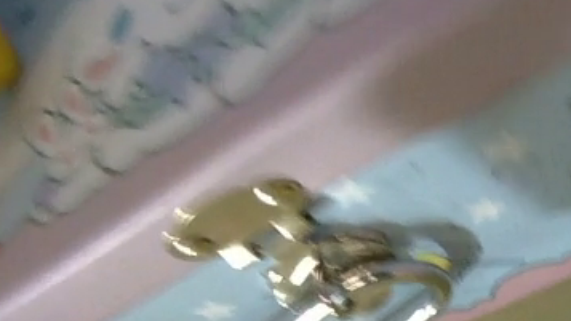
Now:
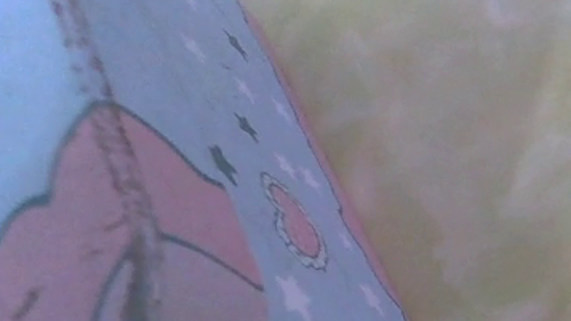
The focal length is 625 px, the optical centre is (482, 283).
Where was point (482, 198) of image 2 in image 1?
out of view
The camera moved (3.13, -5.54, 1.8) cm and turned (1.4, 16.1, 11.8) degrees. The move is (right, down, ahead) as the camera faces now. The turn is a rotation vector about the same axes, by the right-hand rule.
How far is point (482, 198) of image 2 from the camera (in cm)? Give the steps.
Same point in image 1: out of view, so can't triangulate
Estimated depth: about 12.5 cm
